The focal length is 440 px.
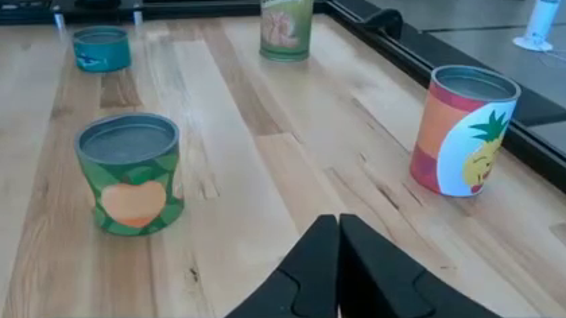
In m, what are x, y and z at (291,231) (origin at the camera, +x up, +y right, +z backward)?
(-0.050, 0.006, -0.303)

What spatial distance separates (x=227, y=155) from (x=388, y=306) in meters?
0.323

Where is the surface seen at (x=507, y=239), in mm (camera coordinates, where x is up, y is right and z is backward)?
(-57, 161, -306)

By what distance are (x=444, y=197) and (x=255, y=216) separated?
5.97 inches

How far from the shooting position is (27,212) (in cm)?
30.5

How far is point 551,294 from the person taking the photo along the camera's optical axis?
26.5cm

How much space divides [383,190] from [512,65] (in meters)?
3.371

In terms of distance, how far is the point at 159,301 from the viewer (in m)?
0.250

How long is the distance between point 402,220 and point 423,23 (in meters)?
4.038

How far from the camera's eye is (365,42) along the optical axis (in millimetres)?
648

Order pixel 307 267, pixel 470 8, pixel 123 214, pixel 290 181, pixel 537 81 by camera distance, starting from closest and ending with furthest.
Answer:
pixel 307 267 → pixel 123 214 → pixel 290 181 → pixel 537 81 → pixel 470 8

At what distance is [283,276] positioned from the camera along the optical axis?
0.071 meters

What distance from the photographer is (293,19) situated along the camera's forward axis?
55.2 cm

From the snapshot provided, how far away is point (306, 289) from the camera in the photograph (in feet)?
0.218

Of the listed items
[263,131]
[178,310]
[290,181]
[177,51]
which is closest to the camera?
[178,310]

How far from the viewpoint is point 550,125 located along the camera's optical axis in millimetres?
2484

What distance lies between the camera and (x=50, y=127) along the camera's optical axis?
0.403m

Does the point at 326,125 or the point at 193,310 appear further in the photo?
the point at 326,125

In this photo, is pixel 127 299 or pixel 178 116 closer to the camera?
pixel 127 299

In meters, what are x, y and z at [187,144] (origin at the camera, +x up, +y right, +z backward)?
(0.012, -0.085, -0.390)

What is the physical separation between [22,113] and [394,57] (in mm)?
445

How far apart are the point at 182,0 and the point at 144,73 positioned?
292mm

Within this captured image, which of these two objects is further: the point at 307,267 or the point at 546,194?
the point at 546,194
